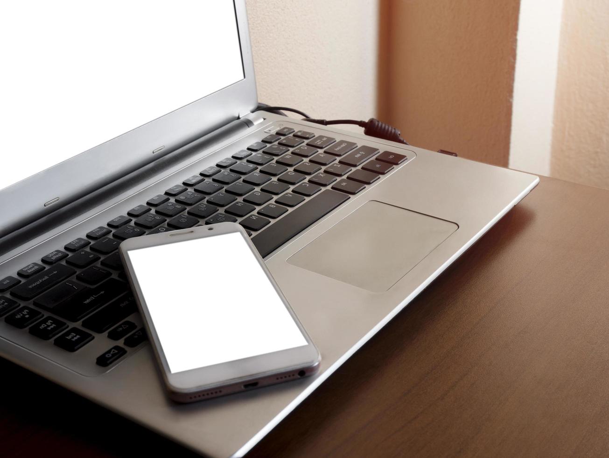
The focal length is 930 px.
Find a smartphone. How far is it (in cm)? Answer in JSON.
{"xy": [215, 312], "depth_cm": 54.7}
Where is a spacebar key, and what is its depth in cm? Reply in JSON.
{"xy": [297, 221], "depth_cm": 63.9}
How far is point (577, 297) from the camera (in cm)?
58.9
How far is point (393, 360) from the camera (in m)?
0.553
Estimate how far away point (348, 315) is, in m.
0.549
